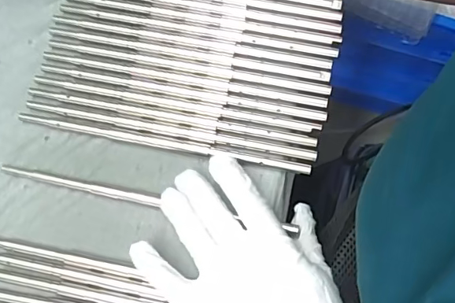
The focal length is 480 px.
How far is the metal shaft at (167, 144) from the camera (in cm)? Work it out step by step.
Endpoints: (25, 114), (311, 161)
Physical span ≈ 20.7 cm
Apparent span = √((311 - 25)² + (161 - 114)²) = 290 px
Depth = focal length · physical span / apparent span = 480 · 20.7 / 290 = 34.3 cm
